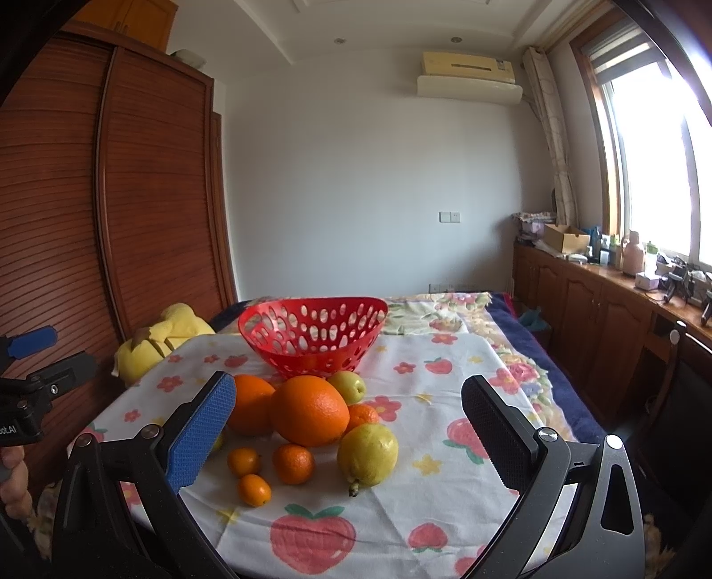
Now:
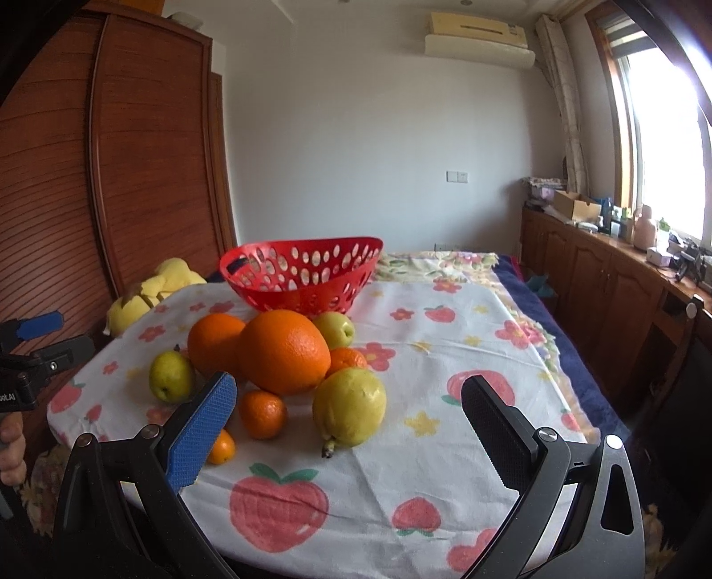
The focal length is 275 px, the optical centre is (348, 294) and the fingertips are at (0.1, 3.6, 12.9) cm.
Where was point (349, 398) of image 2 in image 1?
[370, 449]
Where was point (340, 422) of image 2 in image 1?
[363, 469]
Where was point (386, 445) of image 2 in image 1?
[398, 484]
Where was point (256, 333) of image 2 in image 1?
[286, 397]
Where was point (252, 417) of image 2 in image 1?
[286, 467]
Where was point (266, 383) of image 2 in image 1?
[297, 438]
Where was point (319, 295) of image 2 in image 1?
[335, 359]
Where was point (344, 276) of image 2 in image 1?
[353, 336]
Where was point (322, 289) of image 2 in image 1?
[337, 353]
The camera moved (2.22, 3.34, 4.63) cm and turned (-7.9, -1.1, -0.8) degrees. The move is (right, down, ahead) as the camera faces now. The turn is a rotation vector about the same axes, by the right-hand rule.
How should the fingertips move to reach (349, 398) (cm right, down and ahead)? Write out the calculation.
Match in image 1: (370, 449)
Lens distortion: too large to triangulate
Depth ~ 19.7 cm
Right of the camera ~ 0.1 cm
Down from the camera ~ 7.8 cm
Offset = (right, down, depth) - fingertips = (0.1, 7.8, 19.7) - (0.1, 3.6, 12.9) = (0.0, 4.2, 6.8) cm
Is that point where the fingertips would close? no
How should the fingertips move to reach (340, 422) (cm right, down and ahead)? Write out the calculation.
Match in image 1: (363, 469)
Lens distortion: too large to triangulate
Depth ~ 18.9 cm
Right of the camera ~ -0.6 cm
Down from the camera ~ 9.5 cm
Offset = (right, down, depth) - fingertips = (-0.6, 9.5, 18.9) - (0.1, 3.6, 12.9) = (-0.7, 5.9, 6.0) cm
Is that point where the fingertips would close? no
